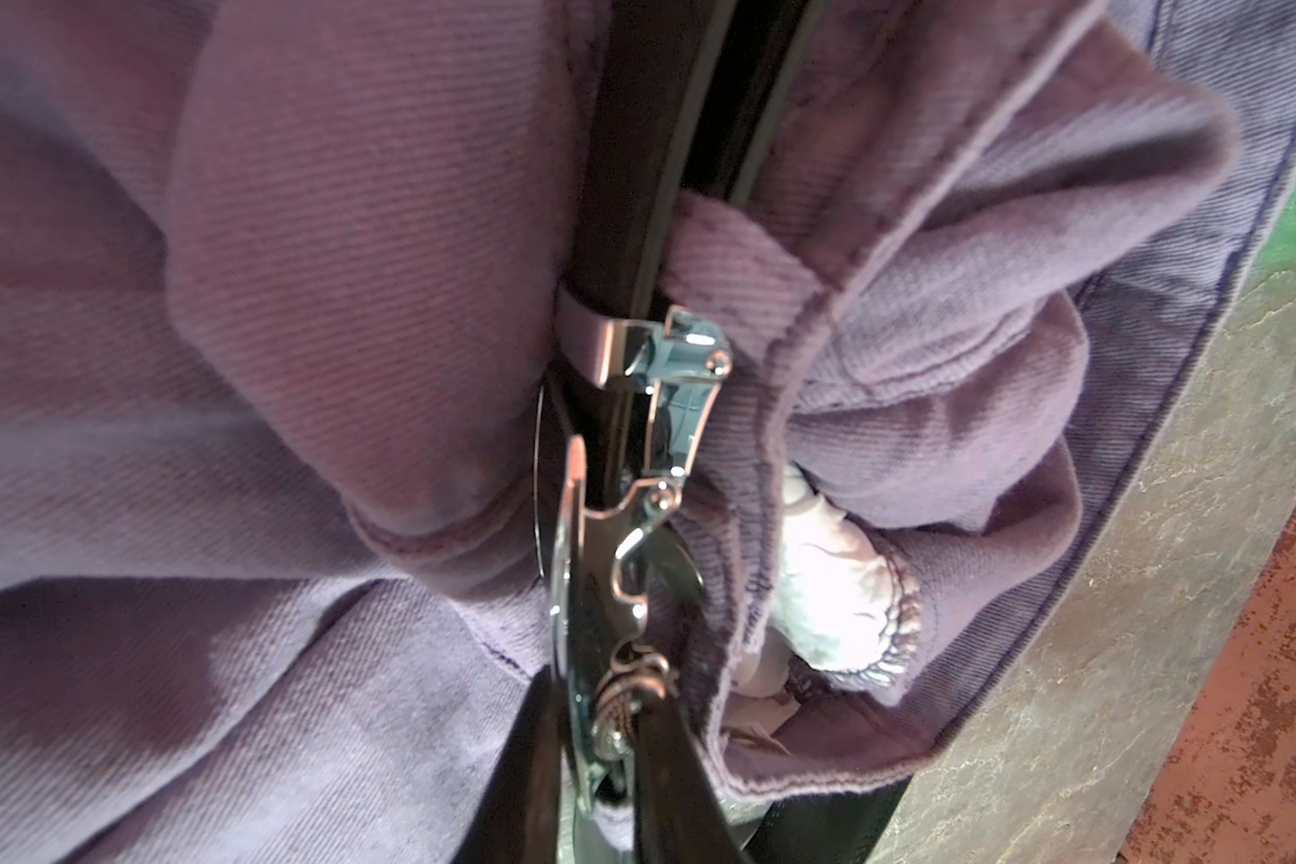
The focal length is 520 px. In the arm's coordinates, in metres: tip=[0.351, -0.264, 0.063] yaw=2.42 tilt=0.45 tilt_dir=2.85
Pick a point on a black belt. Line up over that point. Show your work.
Black belt: pixel (611, 688)
Spot straight below the gripper: (599, 690)
Gap right in the image ≈ -0.003 m
Gap up in the image ≈ 0.012 m
Image right, in the arm's axes = (cos(yaw), sin(yaw)) = (cos(2.42), sin(2.42)) = (-0.751, 0.661)
Image up, in the arm's axes = (-sin(yaw), cos(yaw)) = (-0.661, -0.751)
Move = gap right · image right + gap up · image up = -0.003 · (-0.751, 0.661) + 0.012 · (-0.661, -0.751) = (-0.006, -0.011) m
Goal = tip + move = (0.351, -0.264) + (-0.006, -0.011) = (0.345, -0.275) m
Length of the move = √((-0.006)² + (-0.011)²) = 0.013 m
Lined up already (within 0.02 m)? 0.013 < 0.02, so yes
